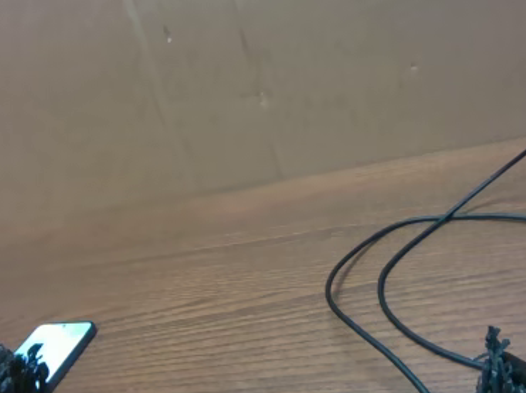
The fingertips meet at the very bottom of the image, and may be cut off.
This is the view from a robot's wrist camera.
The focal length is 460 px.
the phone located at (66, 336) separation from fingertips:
16.1 inches
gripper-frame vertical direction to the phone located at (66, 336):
down
